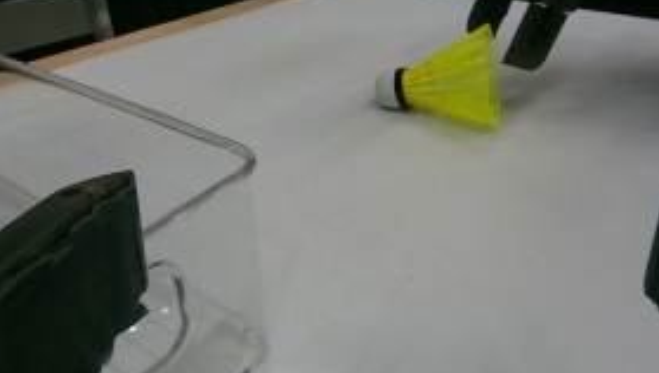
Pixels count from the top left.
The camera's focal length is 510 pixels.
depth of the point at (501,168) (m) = 0.286
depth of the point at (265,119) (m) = 0.339
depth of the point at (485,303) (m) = 0.203
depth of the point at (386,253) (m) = 0.228
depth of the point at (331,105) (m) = 0.358
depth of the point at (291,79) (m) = 0.396
